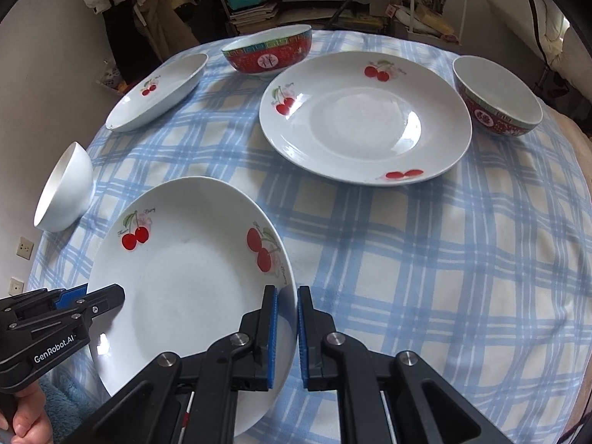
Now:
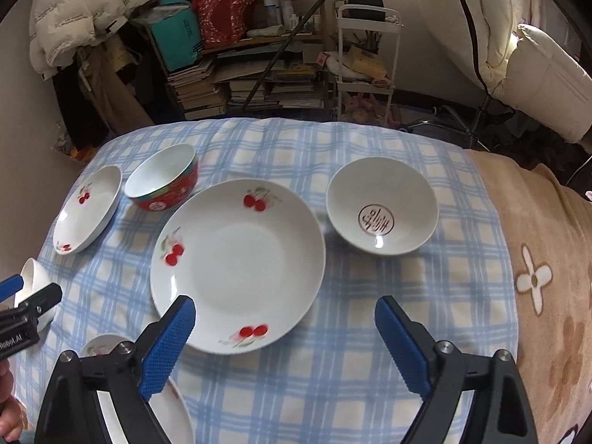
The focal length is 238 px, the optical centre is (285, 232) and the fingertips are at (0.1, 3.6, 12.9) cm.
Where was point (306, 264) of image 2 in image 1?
[447, 124]
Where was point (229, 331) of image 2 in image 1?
[371, 174]
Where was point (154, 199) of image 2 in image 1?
[267, 50]
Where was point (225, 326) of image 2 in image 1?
[363, 169]
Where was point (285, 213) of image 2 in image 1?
[412, 83]
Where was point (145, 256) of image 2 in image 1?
[243, 110]
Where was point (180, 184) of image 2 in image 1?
[298, 42]
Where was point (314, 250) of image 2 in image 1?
[454, 112]
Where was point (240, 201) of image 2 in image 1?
[361, 71]
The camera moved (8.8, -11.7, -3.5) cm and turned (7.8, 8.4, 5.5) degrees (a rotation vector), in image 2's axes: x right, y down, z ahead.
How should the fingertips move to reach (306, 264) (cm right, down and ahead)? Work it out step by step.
Same point in image 1: (447, 124)
Lens distortion: too large to triangulate
Depth ≈ 22.5 cm
Right of the camera = (x - centre x) × depth / focal length = (306 - 285) × 22.5 / 238 = 2.0 cm
Down from the camera = (y - centre y) × depth / focal length = (264 - 232) × 22.5 / 238 = 3.0 cm
From the fingertips = (right, down, depth) - fingertips = (2.0, 3.0, 22.5) - (0.1, 3.6, 12.9) = (1.9, -0.6, 9.6) cm
If I closed now, would that point be between the fingertips? no
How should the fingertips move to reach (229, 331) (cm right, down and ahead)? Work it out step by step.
Same point in image 1: (371, 174)
Lens distortion: too large to triangulate
Depth ≈ 20.7 cm
Right of the camera ≈ -5.3 cm
Down from the camera ≈ 9.4 cm
From the fingertips = (right, down, depth) - fingertips = (-5.3, 9.4, 20.7) - (0.1, 3.6, 12.9) = (-5.4, 5.8, 7.8) cm
If I closed now, would that point be between the fingertips? no
